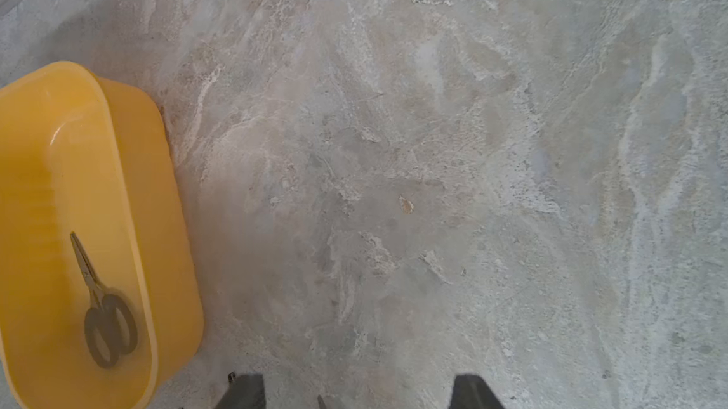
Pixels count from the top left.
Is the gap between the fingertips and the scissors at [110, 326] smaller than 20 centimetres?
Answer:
No.
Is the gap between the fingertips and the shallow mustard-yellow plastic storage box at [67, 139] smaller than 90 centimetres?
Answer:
Yes.
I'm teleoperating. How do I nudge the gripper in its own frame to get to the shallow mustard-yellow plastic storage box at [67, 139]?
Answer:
27.4 centimetres left, then 8.3 centimetres down, then 30.0 centimetres forward.
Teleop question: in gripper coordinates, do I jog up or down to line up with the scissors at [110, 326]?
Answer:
Down.
